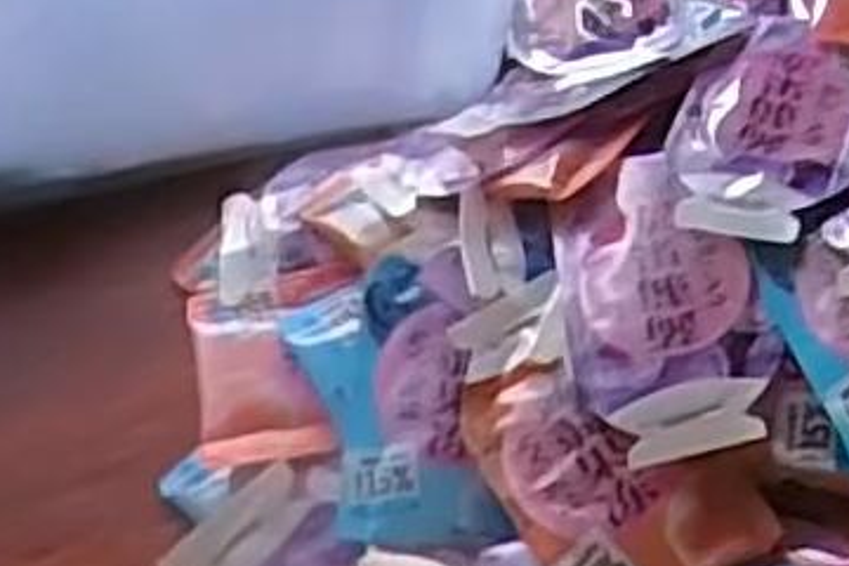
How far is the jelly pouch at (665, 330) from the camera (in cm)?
33.6
